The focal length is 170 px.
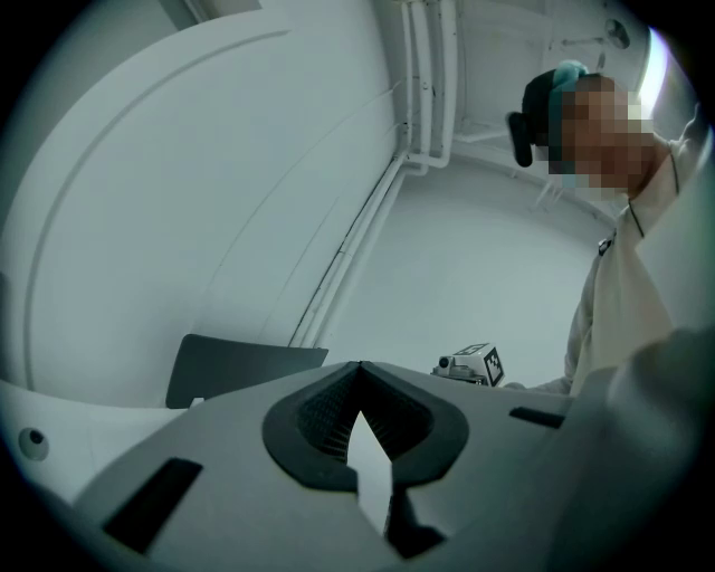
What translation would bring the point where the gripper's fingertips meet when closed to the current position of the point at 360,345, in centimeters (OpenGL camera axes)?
(1.5, -38.4, -103.3)

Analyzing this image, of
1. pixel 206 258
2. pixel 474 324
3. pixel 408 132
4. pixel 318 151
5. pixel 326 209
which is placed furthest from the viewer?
pixel 408 132

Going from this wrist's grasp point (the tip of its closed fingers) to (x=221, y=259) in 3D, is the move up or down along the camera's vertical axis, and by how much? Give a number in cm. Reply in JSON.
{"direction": "up", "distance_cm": 12.4}

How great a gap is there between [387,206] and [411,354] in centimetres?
123.9

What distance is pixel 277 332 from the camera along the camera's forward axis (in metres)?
0.742

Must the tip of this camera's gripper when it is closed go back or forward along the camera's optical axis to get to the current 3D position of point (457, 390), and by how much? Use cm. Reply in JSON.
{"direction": "back", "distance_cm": 4.6}

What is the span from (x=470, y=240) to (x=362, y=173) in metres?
1.075

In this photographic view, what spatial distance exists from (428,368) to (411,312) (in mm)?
410

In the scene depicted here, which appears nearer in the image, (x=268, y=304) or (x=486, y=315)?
(x=268, y=304)

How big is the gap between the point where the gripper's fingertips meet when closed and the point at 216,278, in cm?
52.4

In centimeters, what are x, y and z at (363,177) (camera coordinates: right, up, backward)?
(4.5, 73.1, -104.1)

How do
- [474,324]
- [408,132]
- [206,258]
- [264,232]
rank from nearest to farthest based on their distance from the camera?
[206,258]
[264,232]
[474,324]
[408,132]

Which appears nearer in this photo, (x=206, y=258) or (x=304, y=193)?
(x=206, y=258)

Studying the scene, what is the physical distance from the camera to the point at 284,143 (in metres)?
0.452

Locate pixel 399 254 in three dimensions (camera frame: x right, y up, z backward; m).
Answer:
(0.349, 0.244, -1.353)

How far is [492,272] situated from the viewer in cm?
117.9

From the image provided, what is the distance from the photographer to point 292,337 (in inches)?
33.90

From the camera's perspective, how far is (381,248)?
139.5 centimetres

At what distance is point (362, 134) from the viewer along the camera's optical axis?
2.752 feet

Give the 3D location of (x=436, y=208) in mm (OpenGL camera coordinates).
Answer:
(775, 739, -1483)

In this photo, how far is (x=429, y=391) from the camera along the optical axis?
6.7 cm

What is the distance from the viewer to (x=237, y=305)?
50.6cm

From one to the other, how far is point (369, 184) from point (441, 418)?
136.5 cm

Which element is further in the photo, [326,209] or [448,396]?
[326,209]

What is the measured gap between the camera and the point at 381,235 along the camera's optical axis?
1441 millimetres

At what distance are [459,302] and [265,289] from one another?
125.6cm

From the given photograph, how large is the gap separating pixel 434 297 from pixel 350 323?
25.62 inches
